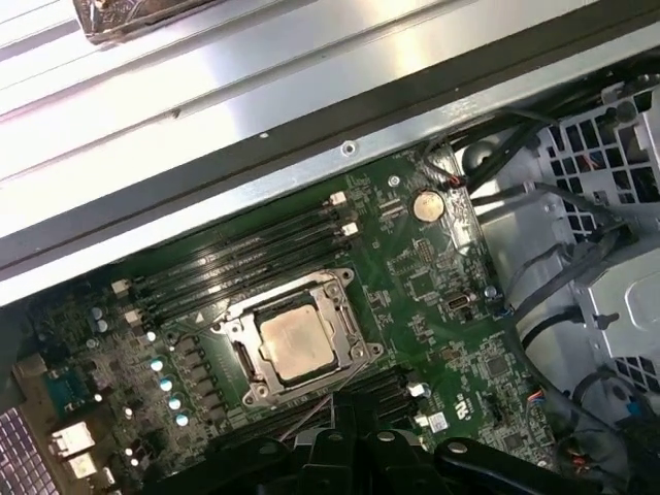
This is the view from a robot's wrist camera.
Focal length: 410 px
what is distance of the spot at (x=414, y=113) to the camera 12.2 centimetres
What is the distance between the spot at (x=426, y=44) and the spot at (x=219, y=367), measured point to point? 27.2 centimetres
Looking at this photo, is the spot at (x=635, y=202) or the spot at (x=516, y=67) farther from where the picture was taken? The spot at (x=635, y=202)
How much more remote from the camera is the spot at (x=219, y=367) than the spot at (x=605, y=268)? 8.0 centimetres
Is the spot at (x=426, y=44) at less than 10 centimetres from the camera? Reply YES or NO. NO
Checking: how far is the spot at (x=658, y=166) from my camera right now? 19.9 centimetres
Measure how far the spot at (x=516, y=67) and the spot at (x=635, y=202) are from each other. 15.2 centimetres
